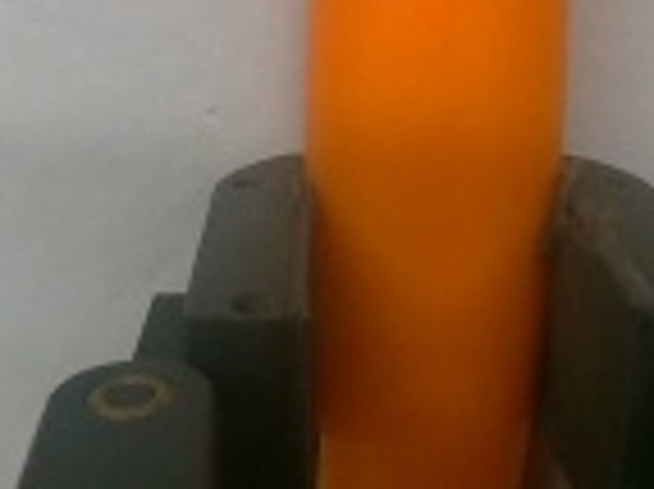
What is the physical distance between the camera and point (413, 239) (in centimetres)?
8.6

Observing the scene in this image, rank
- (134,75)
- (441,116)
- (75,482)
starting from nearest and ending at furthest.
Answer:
1. (75,482)
2. (441,116)
3. (134,75)

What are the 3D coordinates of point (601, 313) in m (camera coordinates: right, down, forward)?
(0.021, 0.005, 0.077)

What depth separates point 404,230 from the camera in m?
0.09

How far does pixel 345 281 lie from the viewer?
0.09 metres

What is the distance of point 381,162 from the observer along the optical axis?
86mm

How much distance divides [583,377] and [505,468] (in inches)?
0.52

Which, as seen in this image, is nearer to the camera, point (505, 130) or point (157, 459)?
point (157, 459)

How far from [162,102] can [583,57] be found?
4.6 cm

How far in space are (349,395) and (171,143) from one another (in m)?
0.04

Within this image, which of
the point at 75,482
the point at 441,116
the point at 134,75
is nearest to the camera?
the point at 75,482

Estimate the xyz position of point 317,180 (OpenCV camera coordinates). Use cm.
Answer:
(-0.1, -0.6, 9.1)

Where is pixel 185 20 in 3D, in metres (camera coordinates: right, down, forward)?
(-0.015, -0.025, 0.110)

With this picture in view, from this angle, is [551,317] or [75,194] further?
[75,194]

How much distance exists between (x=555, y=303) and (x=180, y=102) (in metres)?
0.05

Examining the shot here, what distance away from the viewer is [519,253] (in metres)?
0.09

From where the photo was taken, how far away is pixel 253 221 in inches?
3.34

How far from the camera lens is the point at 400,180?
86 mm

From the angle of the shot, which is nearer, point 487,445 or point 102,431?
point 102,431

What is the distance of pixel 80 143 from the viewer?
111 mm

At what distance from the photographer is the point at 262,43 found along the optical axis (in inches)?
4.29

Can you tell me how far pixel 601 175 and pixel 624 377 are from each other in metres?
0.03
